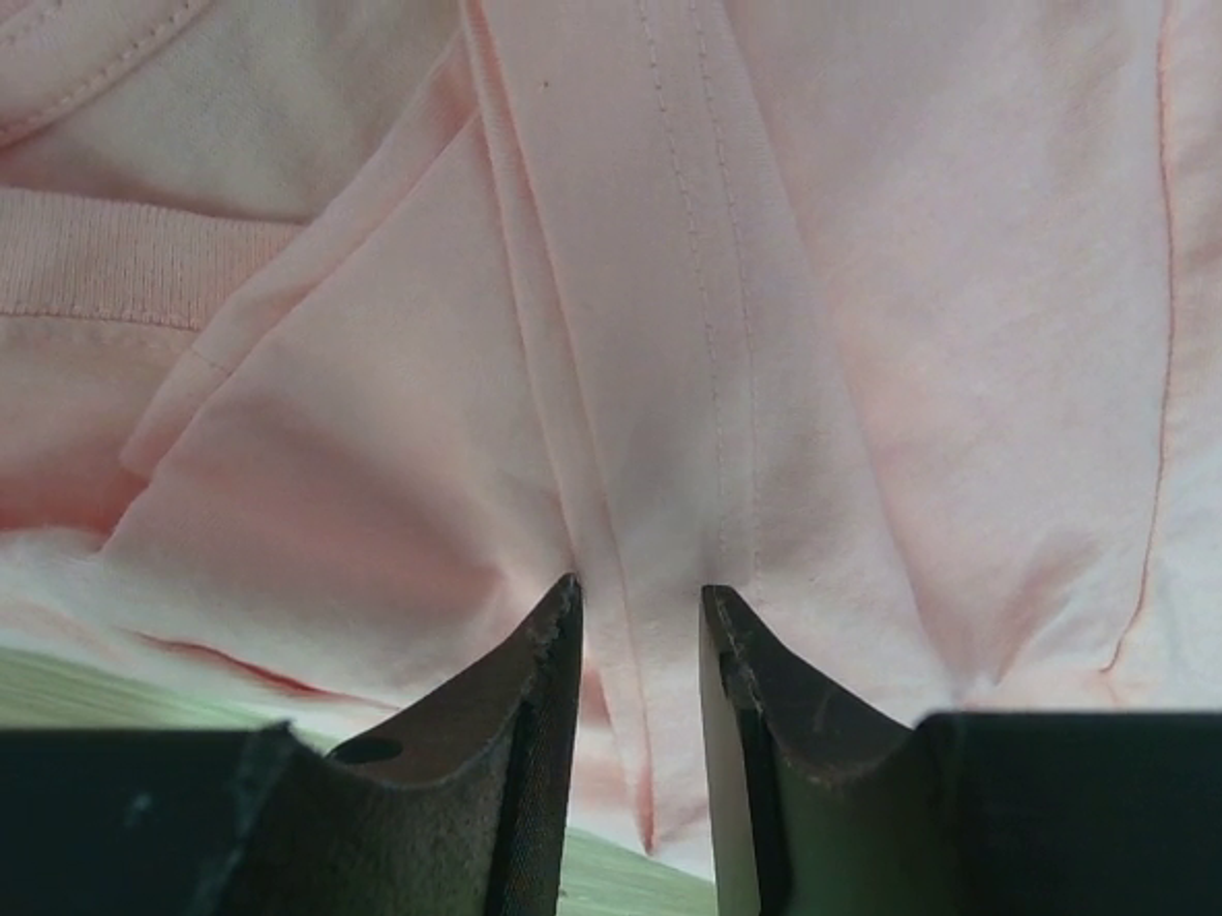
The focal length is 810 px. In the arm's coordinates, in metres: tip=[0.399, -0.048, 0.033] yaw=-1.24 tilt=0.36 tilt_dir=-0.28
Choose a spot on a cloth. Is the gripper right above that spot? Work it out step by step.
Cloth: at (894, 319)
Where the gripper would land: (637, 576)
Error right in the picture ≈ 0.050 m
Error up in the picture ≈ 0.044 m
Picture right, in the arm's axes = (cos(yaw), sin(yaw)) = (cos(-1.24), sin(-1.24)) = (0.325, -0.946)
Picture up, in the arm's axes = (-sin(yaw), cos(yaw)) = (0.946, 0.325)
Move = error right × picture right + error up × picture up = 0.050 × (0.325, -0.946) + 0.044 × (0.946, 0.325) = (0.058, -0.033) m
Target = tip + move = (0.399, -0.048) + (0.058, -0.033) = (0.457, -0.081) m
Distance to move = √(0.058² + (-0.033)²) = 0.067 m
Lined up (within 0.02 m)? 0.067 ≥ 0.02, so no
